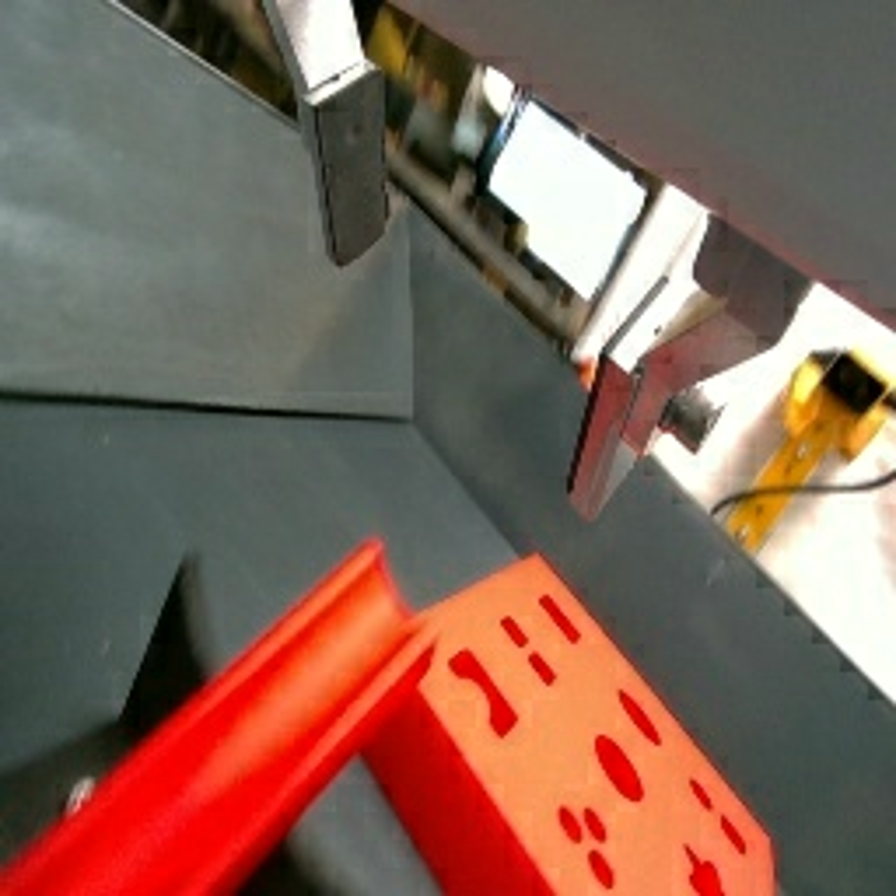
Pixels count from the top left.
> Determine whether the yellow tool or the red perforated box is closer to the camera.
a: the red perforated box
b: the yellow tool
a: the red perforated box
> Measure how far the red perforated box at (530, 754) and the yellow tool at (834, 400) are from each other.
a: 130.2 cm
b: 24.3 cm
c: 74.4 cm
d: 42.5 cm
d: 42.5 cm
